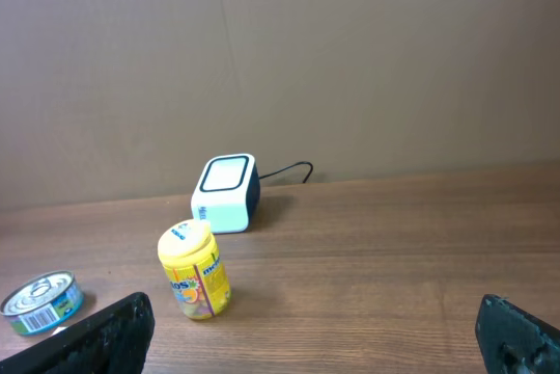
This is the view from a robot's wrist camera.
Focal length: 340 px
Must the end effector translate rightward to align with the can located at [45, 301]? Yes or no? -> No.
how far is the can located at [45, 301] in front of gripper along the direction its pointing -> 214 millimeters.
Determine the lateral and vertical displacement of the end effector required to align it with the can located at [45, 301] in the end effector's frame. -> Left: 306 millimeters, then down: 204 millimeters.
